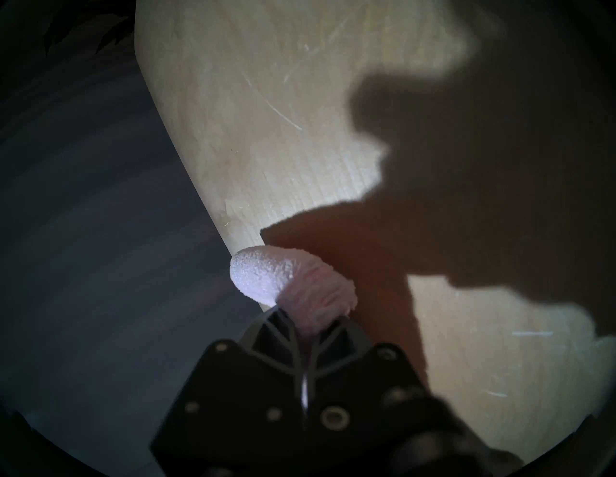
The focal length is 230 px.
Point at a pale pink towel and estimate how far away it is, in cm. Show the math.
Pixel: (291, 279)
Edges: (277, 304), (313, 255)
Size in the image = √((313 - 277)² + (304 - 255)²) = 61 px
Real size ≈ 3.1 cm
Depth = focal length · real size / size in the image = 230 · 3.1 / 61 = 11.7 cm
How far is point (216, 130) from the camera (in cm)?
20.4
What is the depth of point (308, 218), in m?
0.159
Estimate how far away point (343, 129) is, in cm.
10.0
